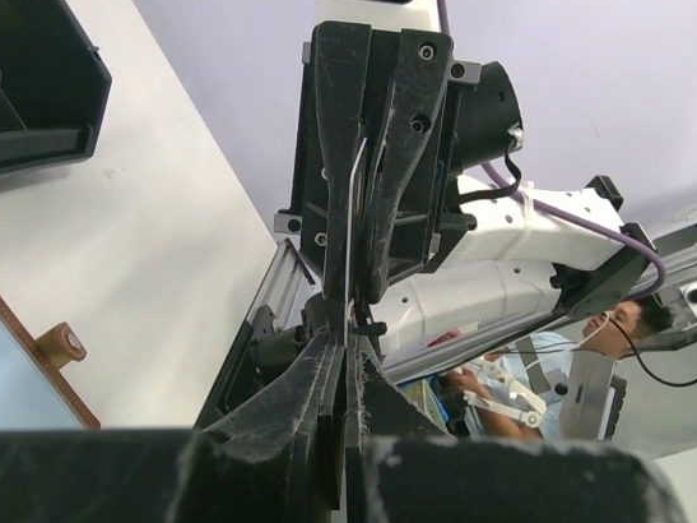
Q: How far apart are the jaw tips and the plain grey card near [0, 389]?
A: 208 mm.
